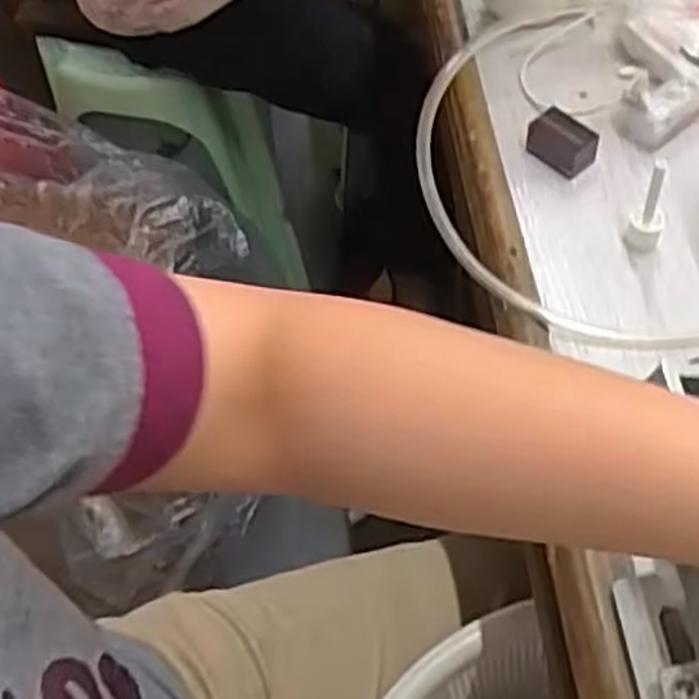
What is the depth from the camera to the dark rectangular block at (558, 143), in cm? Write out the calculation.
Edge pixels: (529, 123), (592, 165)
Real size across the line of sight ≈ 4.6 cm
Apparent size = √((592 − 529)² + (165 − 123)²) = 76 px
Focal length ≈ 910 px
Depth = focal length × real size ÷ apparent size = 910 × 4.6 ÷ 76 = 55.1 cm
